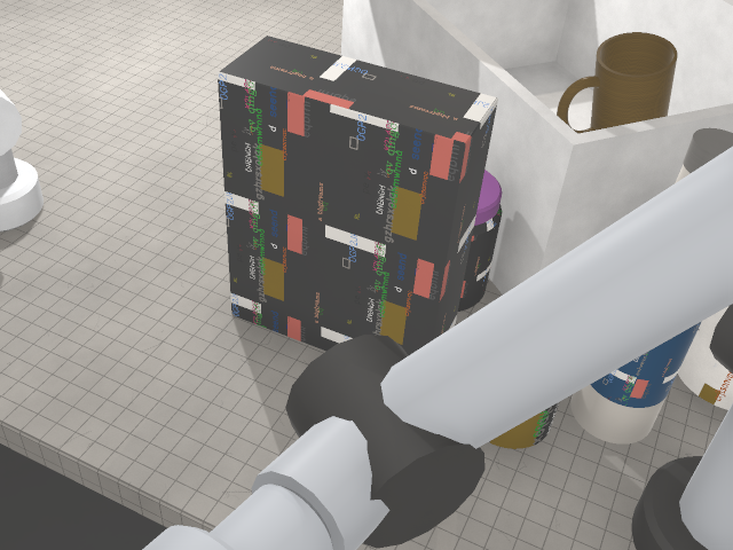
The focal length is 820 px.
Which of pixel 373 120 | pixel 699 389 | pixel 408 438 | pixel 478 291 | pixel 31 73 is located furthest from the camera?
pixel 31 73

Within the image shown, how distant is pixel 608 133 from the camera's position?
22.50 inches

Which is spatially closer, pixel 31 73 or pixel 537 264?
pixel 537 264

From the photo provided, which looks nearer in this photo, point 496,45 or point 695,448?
point 695,448

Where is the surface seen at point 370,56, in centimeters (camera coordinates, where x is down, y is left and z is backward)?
(-22.2, -0.4, -83.4)

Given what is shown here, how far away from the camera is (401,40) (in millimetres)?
762

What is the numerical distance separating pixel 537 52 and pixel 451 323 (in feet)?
1.679

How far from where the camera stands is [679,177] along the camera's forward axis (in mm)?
469

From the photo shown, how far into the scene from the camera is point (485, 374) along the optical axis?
1.236 feet

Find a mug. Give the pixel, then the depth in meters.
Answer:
(627, 91), 0.710 meters

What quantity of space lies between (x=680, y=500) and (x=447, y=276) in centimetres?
20.0

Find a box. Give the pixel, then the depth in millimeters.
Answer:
(347, 194), 527 millimeters

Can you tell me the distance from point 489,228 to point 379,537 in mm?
281

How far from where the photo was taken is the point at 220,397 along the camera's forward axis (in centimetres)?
59.0

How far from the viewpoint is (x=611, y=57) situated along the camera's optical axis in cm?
75.3

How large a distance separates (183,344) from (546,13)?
0.615 meters

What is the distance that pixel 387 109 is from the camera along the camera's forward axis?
49.2 centimetres

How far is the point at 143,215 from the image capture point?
74.2 cm

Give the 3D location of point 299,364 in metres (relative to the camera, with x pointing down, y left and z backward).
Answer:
(0.068, 0.051, -0.618)
